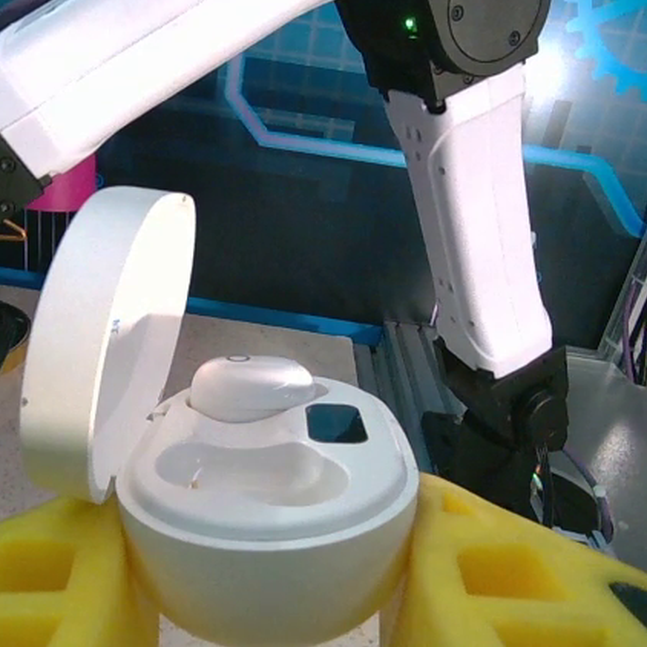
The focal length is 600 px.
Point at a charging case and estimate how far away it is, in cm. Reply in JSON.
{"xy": [261, 528], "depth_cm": 6.3}
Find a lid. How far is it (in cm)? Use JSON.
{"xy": [100, 344], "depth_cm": 6.1}
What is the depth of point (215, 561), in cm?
6.3
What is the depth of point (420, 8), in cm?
26.1
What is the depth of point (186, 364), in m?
0.612
